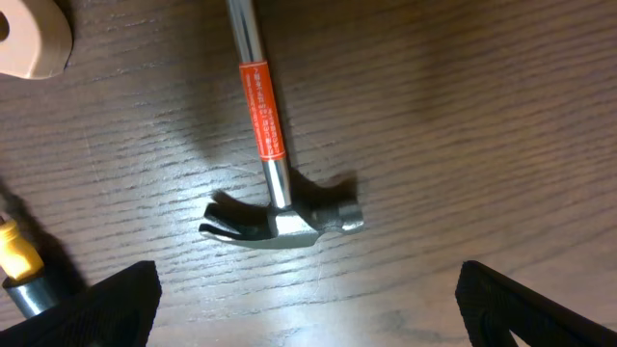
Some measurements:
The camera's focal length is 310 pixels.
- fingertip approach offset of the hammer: 3.6 centimetres
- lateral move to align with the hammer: 0.8 centimetres left
